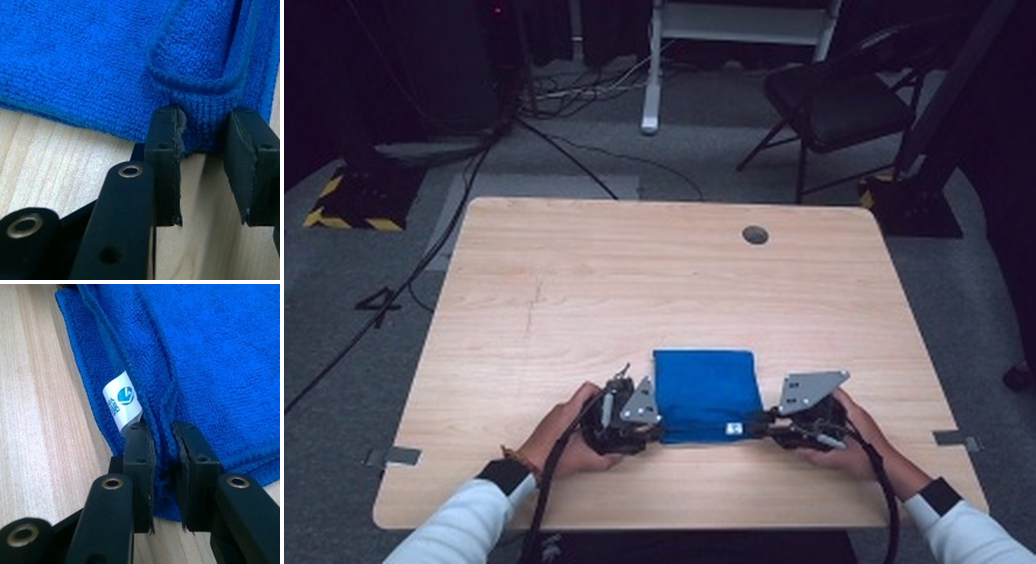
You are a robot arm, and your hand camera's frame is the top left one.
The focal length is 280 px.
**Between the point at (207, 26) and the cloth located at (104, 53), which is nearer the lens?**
point at (207, 26)

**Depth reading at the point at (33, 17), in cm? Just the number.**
14.6

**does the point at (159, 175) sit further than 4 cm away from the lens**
Yes

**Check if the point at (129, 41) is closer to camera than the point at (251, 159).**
No

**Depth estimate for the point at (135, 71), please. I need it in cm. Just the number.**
11.7

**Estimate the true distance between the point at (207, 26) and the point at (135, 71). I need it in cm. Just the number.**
3.4

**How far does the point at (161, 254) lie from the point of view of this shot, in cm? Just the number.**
10.3

